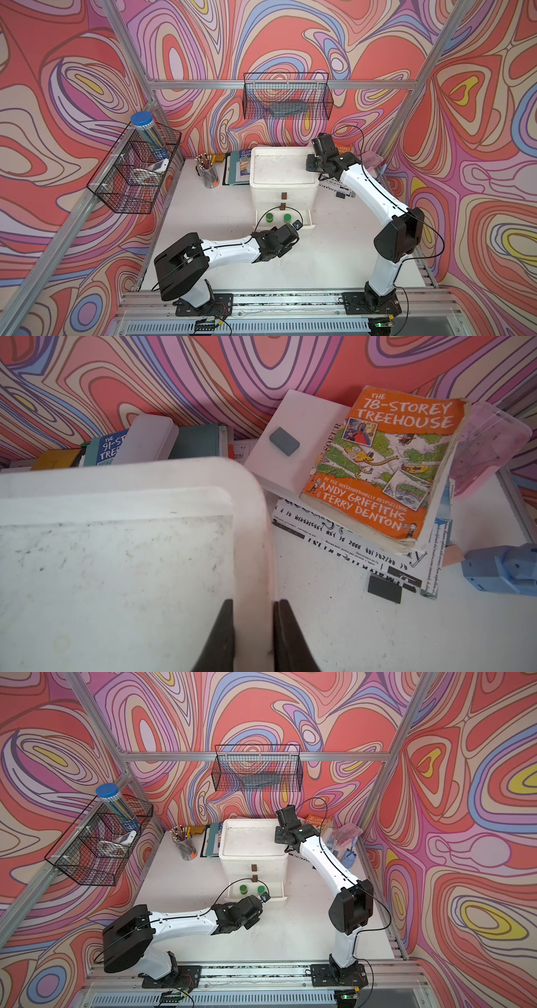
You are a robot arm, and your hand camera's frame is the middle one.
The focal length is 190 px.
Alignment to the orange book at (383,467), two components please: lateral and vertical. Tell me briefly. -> Approximately 0.154 m to the right and 0.021 m up.
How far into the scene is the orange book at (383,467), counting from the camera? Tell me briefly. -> 0.236 m.
